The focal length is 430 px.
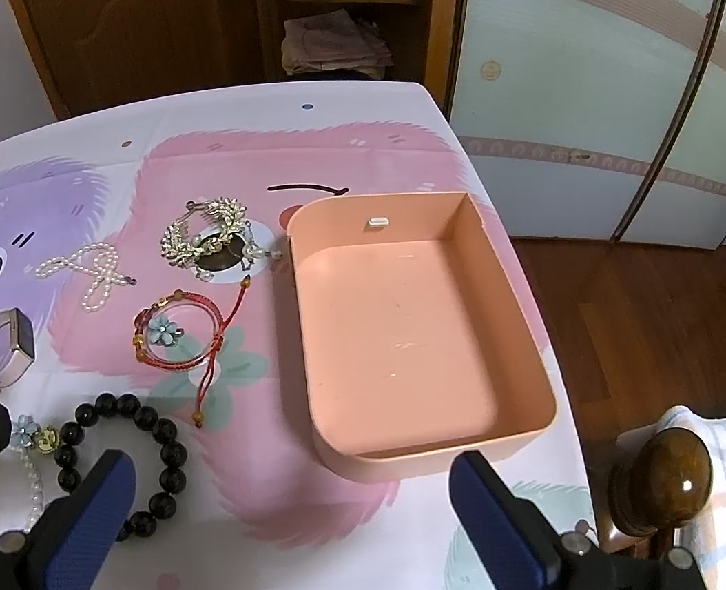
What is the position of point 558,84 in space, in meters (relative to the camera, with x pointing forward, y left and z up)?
(0.869, -0.498, 0.520)

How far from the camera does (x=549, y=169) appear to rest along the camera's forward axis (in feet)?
3.58

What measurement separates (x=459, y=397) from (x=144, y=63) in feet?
5.18

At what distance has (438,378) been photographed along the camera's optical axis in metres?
0.26

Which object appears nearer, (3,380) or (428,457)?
(428,457)

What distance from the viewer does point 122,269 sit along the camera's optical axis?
0.967ft

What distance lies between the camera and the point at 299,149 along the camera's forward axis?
1.320 feet

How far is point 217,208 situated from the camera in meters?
0.32

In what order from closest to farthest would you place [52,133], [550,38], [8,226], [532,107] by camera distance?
[8,226] → [52,133] → [550,38] → [532,107]

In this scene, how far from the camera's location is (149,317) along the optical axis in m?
0.27

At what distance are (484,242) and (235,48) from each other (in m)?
1.41

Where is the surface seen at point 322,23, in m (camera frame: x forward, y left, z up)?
(1.125, 0.090, 0.858)

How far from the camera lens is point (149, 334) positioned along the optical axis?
259 mm

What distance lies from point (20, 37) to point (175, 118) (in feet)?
4.28

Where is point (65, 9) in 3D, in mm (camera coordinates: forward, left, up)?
(947, 960, 1054)

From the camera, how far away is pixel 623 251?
1.37 m

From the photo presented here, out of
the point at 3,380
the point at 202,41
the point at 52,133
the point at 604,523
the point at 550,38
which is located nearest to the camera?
the point at 3,380

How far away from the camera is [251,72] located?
1.36m

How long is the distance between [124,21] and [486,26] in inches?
46.36

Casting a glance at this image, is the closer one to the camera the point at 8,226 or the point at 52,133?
the point at 8,226

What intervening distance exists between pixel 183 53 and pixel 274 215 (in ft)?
4.36

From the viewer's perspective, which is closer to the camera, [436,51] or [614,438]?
[436,51]

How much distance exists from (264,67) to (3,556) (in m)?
1.61
